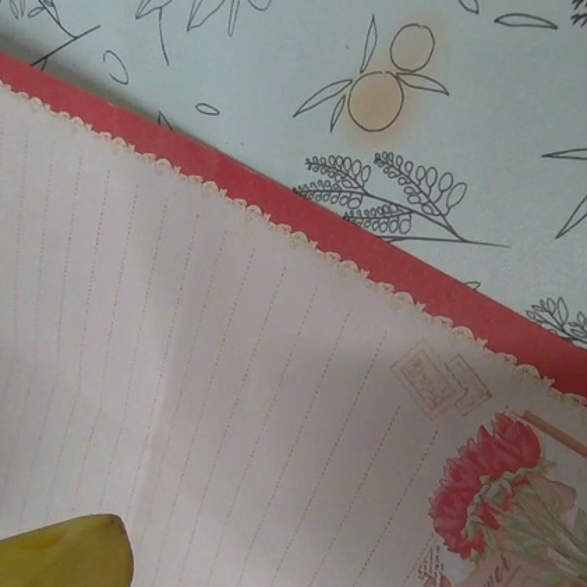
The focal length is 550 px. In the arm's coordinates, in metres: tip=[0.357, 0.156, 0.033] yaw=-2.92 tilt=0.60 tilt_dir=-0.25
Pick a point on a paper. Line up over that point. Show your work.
Paper: pixel (345, 484)
Spot straight below the gripper: (424, 490)
Gap right in the image ≈ -0.020 m
Gap up in the image ≈ -0.003 m
Image right, in the arm's axes = (cos(yaw), sin(yaw)) = (cos(-2.92), sin(-2.92)) = (-0.976, -0.220)
Image up, in the arm's axes = (-sin(yaw), cos(yaw)) = (0.220, -0.976)
Move = gap right · image right + gap up · image up = -0.020 · (-0.976, -0.220) + (-0.003) · (0.220, -0.976) = (0.019, 0.007) m
New position = tip + move = (0.357, 0.156) + (0.019, 0.007) = (0.376, 0.163) m
Length of the move = √(0.019² + 0.007²) = 0.02025 m
Lined up before moving (within 0.02 m)? 0.02025 ≥ 0.02, so no
